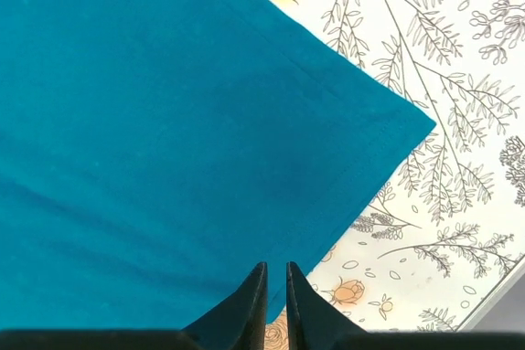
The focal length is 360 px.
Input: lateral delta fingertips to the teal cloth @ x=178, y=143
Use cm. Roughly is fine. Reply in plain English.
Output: The lateral offset of the teal cloth @ x=178, y=143 from the gripper fingertips is 5 cm to the left.
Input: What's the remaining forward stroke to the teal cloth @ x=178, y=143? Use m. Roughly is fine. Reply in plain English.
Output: Projected onto the approach axis, the distance from the fingertips to the teal cloth @ x=178, y=143 comes to 0.07 m.
